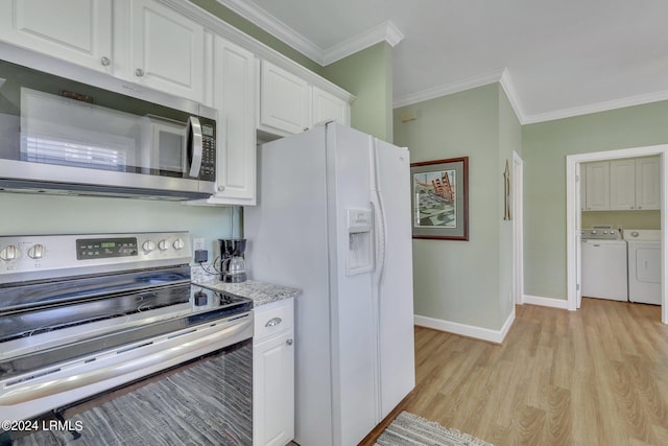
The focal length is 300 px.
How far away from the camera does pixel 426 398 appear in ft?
7.06

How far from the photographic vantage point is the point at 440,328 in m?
3.43

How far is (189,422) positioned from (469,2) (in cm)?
289

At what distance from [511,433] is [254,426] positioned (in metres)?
1.53

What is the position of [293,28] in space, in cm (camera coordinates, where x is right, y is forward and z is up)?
(-31, 234, 152)

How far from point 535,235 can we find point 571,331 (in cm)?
148

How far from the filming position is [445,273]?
3402 millimetres

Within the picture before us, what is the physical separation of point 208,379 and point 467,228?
9.37 feet

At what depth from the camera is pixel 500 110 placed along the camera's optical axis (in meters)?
3.10

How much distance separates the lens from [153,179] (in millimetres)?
1332

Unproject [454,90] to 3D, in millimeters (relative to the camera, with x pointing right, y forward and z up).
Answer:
(1319, 3266, 1451)

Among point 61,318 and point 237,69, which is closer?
point 61,318

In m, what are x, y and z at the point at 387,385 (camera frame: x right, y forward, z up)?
(0.34, 1.89, -1.03)

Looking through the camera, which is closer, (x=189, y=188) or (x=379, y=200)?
(x=189, y=188)

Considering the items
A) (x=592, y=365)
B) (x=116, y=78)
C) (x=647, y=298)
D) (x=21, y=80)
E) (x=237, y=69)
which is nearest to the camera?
(x=21, y=80)

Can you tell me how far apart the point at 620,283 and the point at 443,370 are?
3983 mm

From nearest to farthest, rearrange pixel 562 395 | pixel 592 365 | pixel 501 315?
pixel 562 395, pixel 592 365, pixel 501 315

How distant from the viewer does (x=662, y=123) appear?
360 centimetres

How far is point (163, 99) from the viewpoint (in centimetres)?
137

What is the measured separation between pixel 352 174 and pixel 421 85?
7.37ft

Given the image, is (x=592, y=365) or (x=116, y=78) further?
(x=592, y=365)

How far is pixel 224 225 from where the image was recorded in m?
2.02

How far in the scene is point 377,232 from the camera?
5.80 ft
